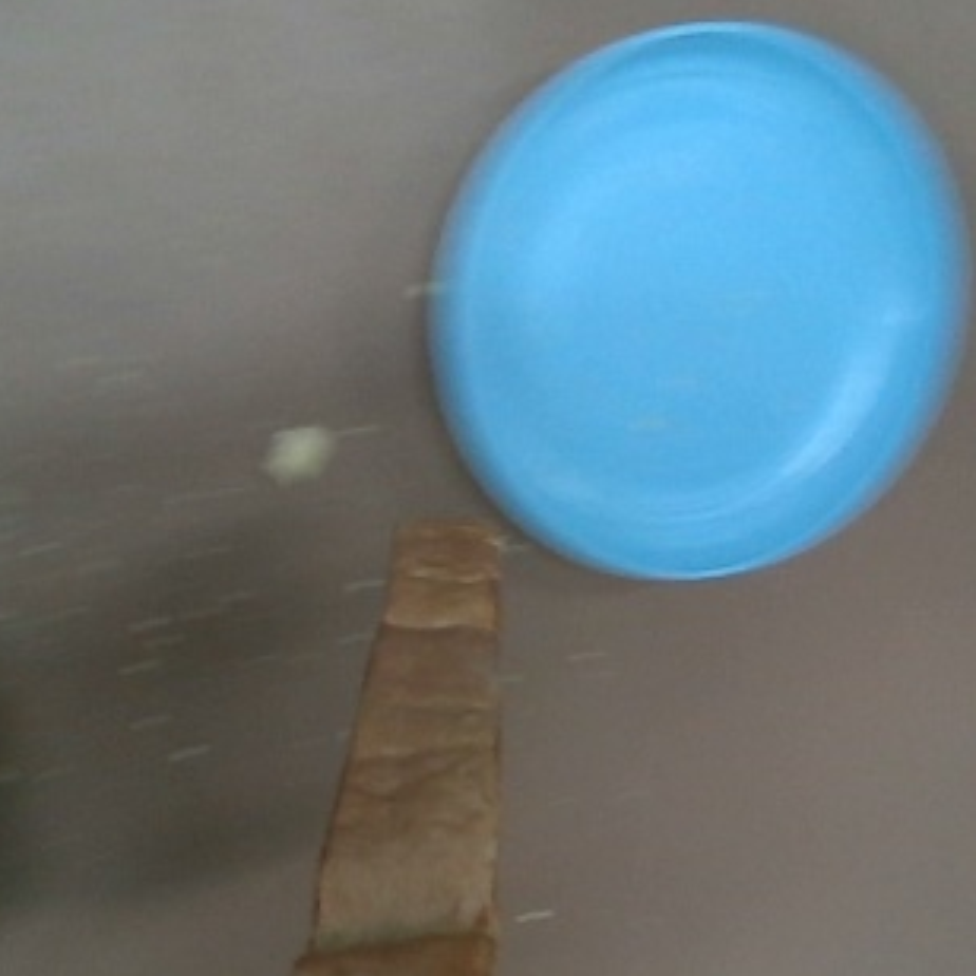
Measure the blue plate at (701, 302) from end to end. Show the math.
True size ≈ 20.0 cm
Endpoints: (668, 579), (729, 24)
Apparent size = √((729 − 668)² + (579 − 24)²) = 558 px
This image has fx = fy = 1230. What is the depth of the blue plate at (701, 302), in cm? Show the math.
Distance = focal length × true size ÷ apparent size = 1230 × 20.0 ÷ 558 = 44.1 cm
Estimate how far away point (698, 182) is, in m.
0.45
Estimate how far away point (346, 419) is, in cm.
45.1
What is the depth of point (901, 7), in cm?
45.5
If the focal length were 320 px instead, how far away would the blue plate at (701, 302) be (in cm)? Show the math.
Distance = focal length × true size ÷ apparent size = 320 × 20.0 ÷ 558 = 11.5 cm
